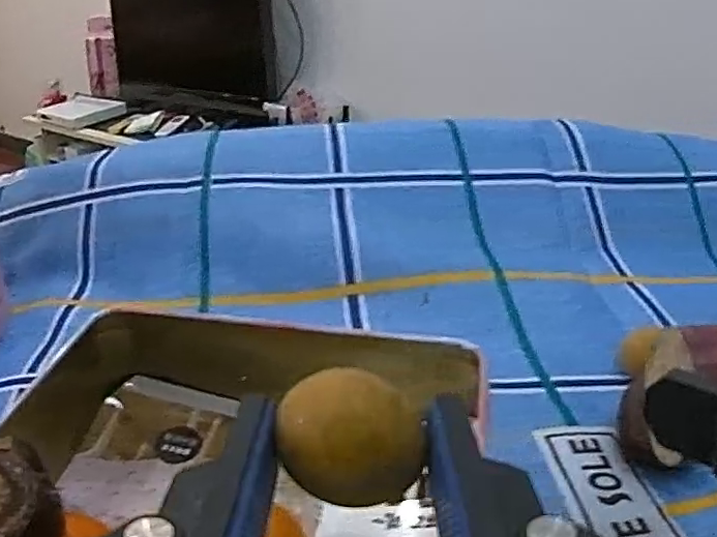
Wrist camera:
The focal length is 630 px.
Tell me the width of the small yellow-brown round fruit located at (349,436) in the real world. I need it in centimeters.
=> 2.7
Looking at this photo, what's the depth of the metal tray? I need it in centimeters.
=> 23.8
